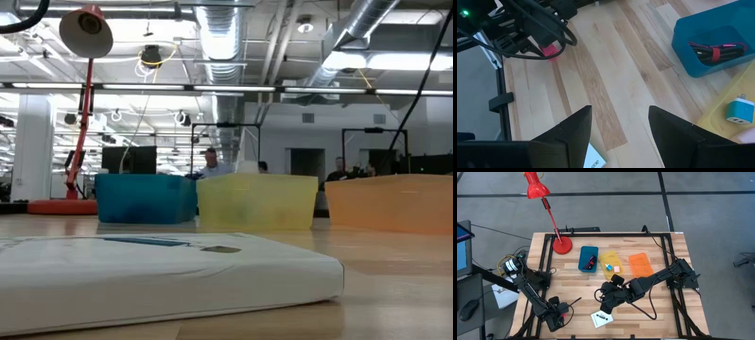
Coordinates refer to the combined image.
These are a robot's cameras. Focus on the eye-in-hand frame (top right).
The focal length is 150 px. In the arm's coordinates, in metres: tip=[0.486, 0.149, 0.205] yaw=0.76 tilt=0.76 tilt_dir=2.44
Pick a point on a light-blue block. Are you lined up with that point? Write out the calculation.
Light-blue block: at (739, 112)
Going straight down, the gripper lands at: (622, 135)
Gap right in the picture: about 0.214 m
Gap up in the picture: about 0.035 m
Picture right, in the arm's axes = (cos(yaw), sin(yaw)) = (cos(0.76), sin(0.76)) = (0.725, 0.689)
Picture up, in the arm's axes = (-sin(yaw), cos(yaw)) = (-0.689, 0.725)
Move = gap right * picture right + gap up * picture up = 0.214 * (0.725, 0.689) + 0.035 * (-0.689, 0.725) = (0.131, 0.173) m
Goal = tip + move = (0.486, 0.149) + (0.131, 0.173) = (0.617, 0.322) m
Distance to move = sqrt(0.131^2 + 0.173^2) = 0.217 m
Lined up (within 0.02 m)? 0.217 >= 0.02, so no
